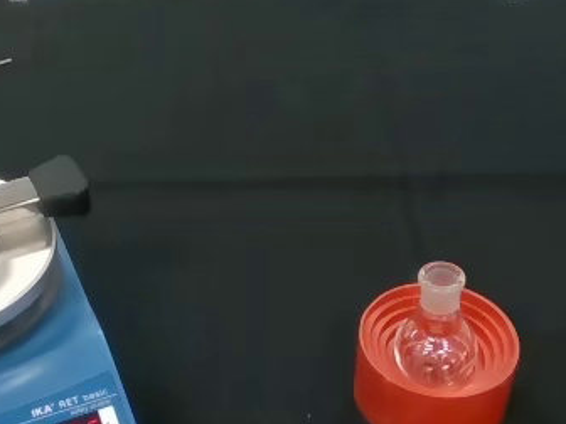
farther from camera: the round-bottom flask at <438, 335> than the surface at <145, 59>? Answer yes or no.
no

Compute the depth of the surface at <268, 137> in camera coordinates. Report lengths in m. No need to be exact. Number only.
0.86

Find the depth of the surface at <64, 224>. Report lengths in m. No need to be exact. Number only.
0.76

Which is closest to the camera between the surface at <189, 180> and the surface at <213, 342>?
surface at <213, 342>

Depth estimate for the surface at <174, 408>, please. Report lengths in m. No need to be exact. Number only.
0.63

